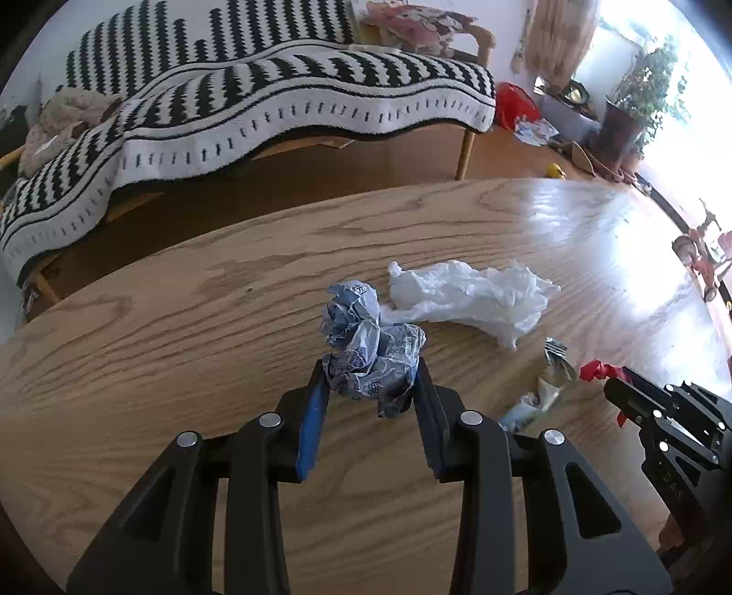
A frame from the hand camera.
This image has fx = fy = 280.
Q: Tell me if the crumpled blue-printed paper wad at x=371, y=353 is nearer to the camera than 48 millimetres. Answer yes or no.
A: No.
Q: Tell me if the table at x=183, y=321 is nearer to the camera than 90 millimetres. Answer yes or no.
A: No.
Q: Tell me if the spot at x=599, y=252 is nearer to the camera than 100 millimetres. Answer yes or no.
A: No.
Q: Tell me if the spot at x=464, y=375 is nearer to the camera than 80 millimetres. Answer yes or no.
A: No.
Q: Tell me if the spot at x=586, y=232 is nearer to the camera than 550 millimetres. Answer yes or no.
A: Yes.
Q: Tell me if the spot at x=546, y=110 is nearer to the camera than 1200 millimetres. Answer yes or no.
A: No.
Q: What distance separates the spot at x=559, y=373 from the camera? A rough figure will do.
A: I'd say 132 millimetres.
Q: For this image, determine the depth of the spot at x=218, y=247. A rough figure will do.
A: Around 190 millimetres.
